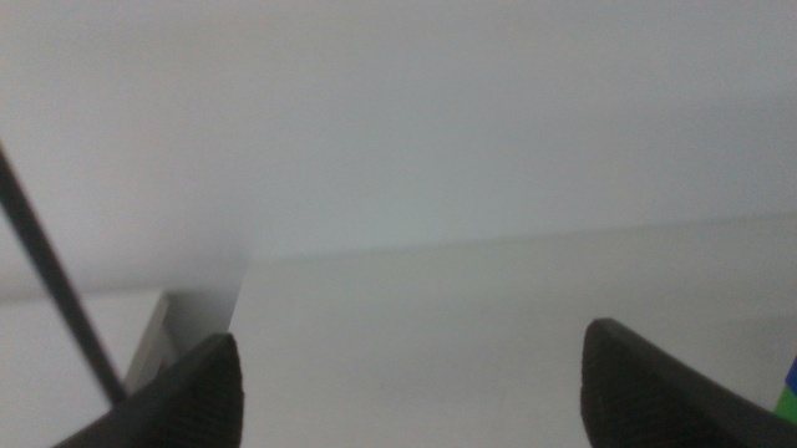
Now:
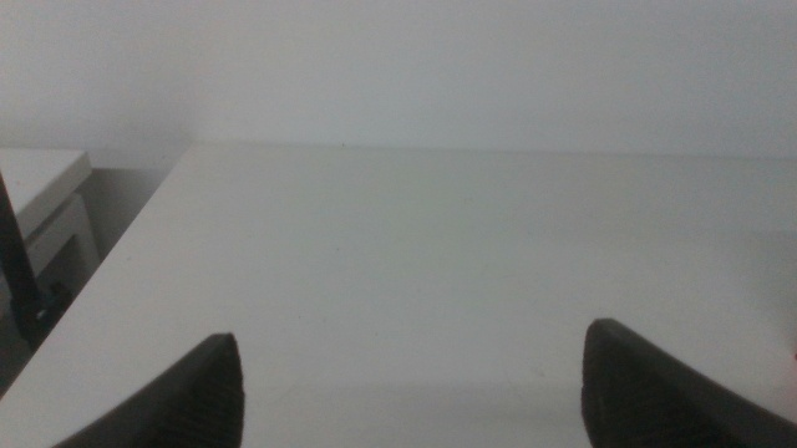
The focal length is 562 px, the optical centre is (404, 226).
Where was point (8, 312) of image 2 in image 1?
out of view
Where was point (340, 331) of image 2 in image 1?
out of view
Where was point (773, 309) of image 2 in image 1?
hidden
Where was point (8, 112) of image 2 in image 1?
[93, 267]
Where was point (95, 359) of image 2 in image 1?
out of view
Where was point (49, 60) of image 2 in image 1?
[122, 225]
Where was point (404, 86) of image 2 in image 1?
[424, 203]
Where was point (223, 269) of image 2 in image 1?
[302, 423]
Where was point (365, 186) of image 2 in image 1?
[403, 304]
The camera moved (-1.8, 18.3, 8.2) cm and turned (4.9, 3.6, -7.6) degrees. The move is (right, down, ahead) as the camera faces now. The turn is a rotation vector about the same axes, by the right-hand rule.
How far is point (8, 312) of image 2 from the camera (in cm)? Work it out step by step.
Same point in image 1: out of view, so can't triangulate
Estimated depth: about 45.4 cm
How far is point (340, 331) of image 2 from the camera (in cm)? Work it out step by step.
Same point in image 1: out of view, so can't triangulate
Estimated depth: about 37.4 cm
